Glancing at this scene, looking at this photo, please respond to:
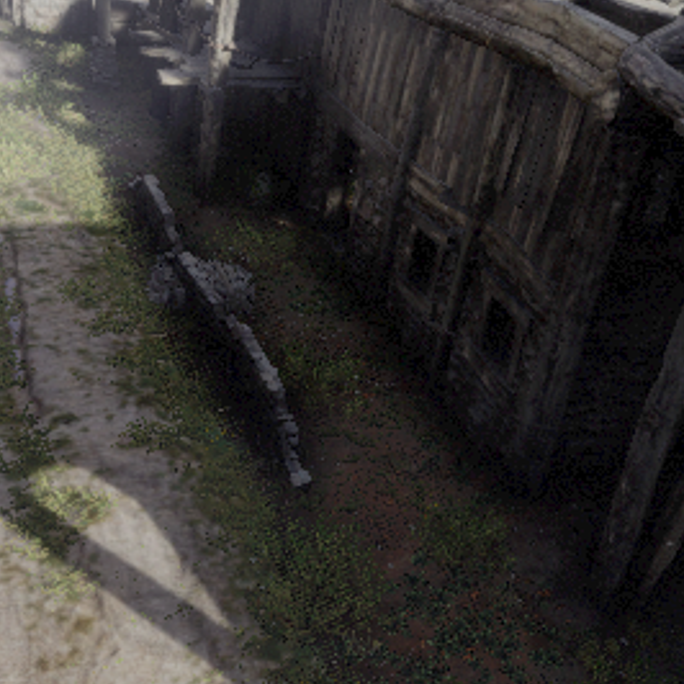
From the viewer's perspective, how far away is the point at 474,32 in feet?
40.5

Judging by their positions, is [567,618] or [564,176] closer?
[567,618]

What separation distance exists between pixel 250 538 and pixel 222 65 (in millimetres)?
10734

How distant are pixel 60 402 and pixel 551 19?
8.30m

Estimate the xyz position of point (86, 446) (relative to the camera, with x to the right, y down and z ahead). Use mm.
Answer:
(-3314, 1402, 10895)

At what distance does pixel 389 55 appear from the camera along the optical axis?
14990 mm

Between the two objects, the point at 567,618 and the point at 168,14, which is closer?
the point at 567,618

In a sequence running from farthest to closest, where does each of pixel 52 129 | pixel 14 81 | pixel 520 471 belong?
pixel 14 81 → pixel 52 129 → pixel 520 471

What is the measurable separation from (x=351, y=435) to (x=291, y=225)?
7304mm

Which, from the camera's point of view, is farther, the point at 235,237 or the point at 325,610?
the point at 235,237

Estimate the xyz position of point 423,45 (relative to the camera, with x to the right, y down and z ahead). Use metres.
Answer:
(1.38, -4.81, 13.92)

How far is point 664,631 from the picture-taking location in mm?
9731

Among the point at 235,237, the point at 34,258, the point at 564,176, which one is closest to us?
the point at 564,176

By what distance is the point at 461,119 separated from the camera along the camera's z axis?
1278cm

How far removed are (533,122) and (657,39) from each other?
2.01 m

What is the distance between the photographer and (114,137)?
805 inches

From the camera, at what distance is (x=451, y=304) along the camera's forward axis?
1286cm

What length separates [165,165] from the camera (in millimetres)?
19450

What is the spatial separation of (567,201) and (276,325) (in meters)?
5.85

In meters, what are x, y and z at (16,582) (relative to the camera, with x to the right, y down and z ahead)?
(-3.45, 2.60, 8.80)

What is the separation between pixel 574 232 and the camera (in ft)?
33.4

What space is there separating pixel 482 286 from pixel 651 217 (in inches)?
379

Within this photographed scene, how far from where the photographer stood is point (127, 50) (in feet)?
82.7
